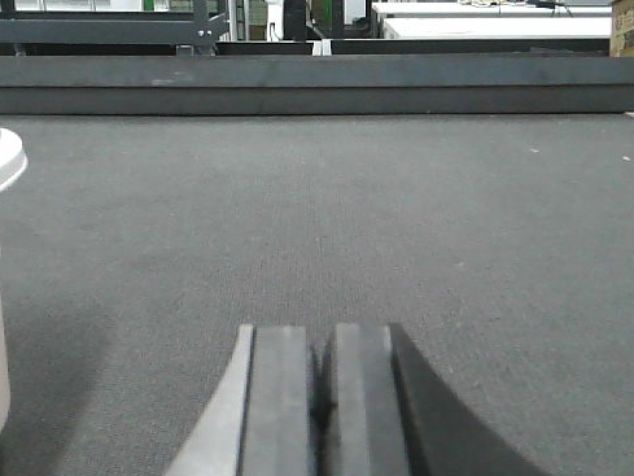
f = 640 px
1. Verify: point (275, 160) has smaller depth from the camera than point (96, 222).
no
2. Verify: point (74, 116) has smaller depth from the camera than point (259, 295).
no
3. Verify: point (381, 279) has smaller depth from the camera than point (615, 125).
yes
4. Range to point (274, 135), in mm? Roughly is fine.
869 millimeters
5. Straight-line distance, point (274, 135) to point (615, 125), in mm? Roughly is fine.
464 millimeters
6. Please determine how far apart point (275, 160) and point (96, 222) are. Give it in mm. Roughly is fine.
239 millimeters
